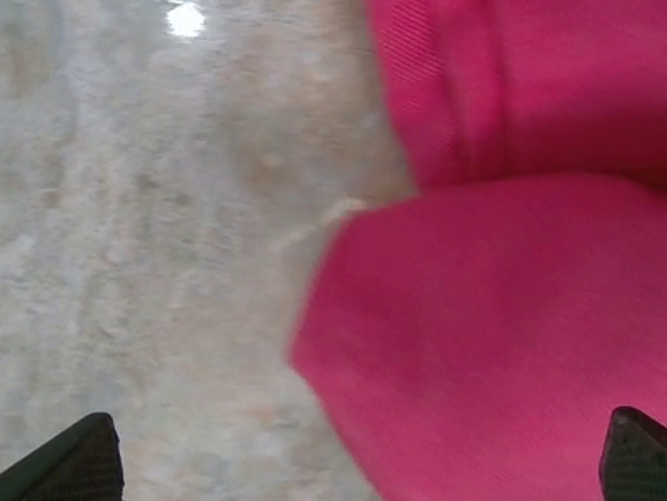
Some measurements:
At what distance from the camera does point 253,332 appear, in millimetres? Roughly 244 millimetres
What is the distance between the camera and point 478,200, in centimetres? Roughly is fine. Roughly 18 centimetres
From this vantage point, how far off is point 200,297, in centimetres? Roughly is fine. Roughly 24 centimetres
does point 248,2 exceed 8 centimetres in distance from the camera Yes
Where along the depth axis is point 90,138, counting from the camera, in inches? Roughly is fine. Roughly 8 inches
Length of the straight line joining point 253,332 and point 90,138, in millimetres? Roughly 89 millimetres
